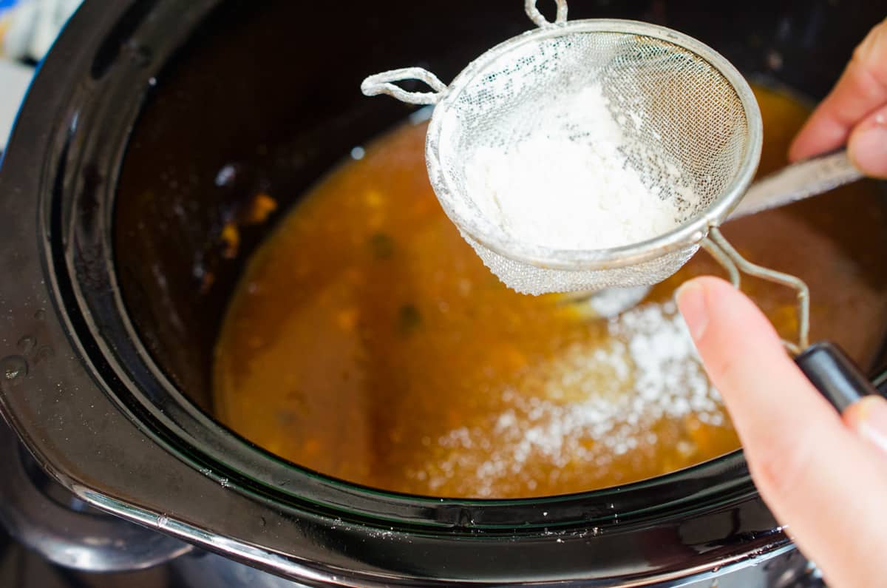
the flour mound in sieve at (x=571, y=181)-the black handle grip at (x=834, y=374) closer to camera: The black handle grip.
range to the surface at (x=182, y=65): 0.368 m.
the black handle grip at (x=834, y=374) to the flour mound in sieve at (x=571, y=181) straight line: 0.090 m.
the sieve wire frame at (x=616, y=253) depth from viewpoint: 0.279 m.
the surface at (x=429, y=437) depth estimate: 0.387 m.
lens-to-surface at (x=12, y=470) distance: 0.315 m.
